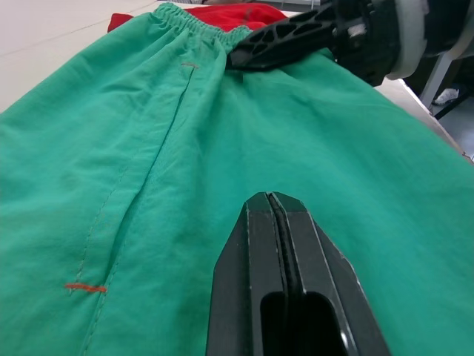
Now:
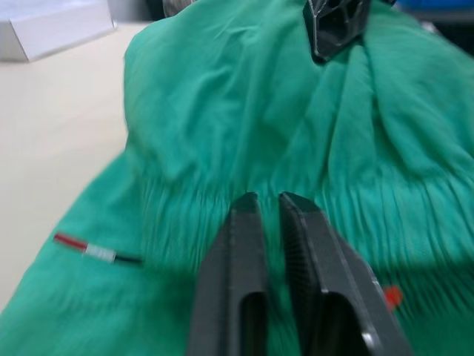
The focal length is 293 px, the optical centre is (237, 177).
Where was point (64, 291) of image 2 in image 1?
out of view
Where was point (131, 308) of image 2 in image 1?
out of view
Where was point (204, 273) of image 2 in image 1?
on the gripper
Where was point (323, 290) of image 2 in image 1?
on the gripper
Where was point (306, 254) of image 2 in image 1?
on the gripper
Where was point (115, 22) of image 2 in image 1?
out of view
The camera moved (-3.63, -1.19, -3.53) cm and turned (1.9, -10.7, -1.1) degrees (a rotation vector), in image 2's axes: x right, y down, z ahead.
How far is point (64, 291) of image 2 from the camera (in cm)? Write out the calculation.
Match in image 1: out of view, so can't triangulate
Depth ≈ 9.4 cm
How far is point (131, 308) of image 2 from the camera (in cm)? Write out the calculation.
Match in image 1: out of view, so can't triangulate
Depth ≈ 9.2 cm
